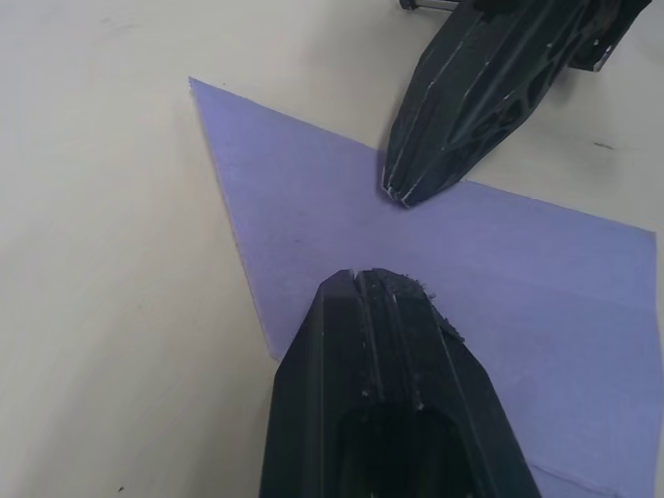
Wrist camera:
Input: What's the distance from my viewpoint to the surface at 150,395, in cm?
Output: About 8.6 cm.
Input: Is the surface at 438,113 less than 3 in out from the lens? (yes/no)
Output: No
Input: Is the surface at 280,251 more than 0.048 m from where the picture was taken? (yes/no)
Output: Yes
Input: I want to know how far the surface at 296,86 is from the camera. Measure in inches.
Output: Estimated at 5.3 in.
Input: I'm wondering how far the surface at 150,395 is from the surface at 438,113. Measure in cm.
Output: ~9.4 cm
